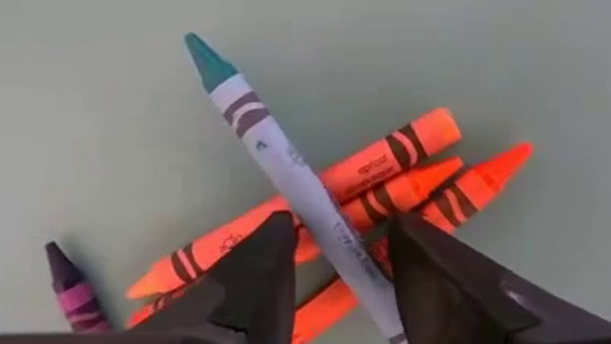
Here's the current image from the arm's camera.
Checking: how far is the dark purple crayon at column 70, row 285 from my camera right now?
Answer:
The camera is 12.8 cm from the dark purple crayon at column 70, row 285.
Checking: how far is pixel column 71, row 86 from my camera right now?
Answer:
The camera is 12.1 cm from pixel column 71, row 86.
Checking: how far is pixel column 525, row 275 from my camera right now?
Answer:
The camera is 11.5 cm from pixel column 525, row 275.
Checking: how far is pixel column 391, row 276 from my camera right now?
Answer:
The camera is 11.2 cm from pixel column 391, row 276.
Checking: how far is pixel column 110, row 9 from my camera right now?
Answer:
The camera is 11.6 cm from pixel column 110, row 9.
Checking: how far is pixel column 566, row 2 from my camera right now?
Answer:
The camera is 10.2 cm from pixel column 566, row 2.
